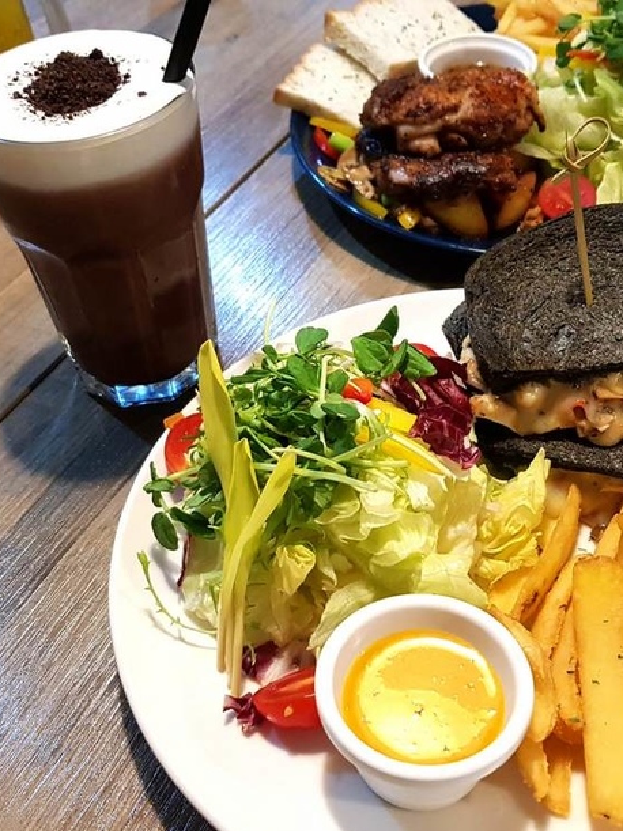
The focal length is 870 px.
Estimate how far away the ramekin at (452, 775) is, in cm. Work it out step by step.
Opposite edges: (315, 701), (534, 701)
Real span ≈ 6.5 cm
Span in the image = 534 - 315 = 219 px
Depth = focal length × real span / span in the image = 870 × 6.5 / 219 = 25.8 cm
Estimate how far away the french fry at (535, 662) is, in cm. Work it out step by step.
Opposite edges: (496, 606), (537, 742)
Real span ≈ 4.4 cm
Span in the image = √((537 - 496)² + (742 - 606)²) = 142 px
Depth = focal length × real span / span in the image = 870 × 4.4 / 142 = 27.0 cm
